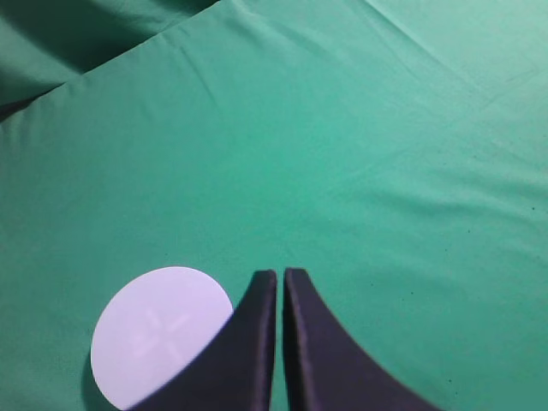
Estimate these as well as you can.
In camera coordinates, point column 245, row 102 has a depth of 48.4 cm.
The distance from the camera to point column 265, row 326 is 8.6 cm.
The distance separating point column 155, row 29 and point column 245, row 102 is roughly 22.7 cm.
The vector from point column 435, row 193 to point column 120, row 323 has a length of 29.0 cm.
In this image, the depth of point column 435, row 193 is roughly 36.5 cm.
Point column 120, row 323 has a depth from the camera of 35.8 cm.
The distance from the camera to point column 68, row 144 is 52.1 cm.
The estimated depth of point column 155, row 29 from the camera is 61.0 cm.
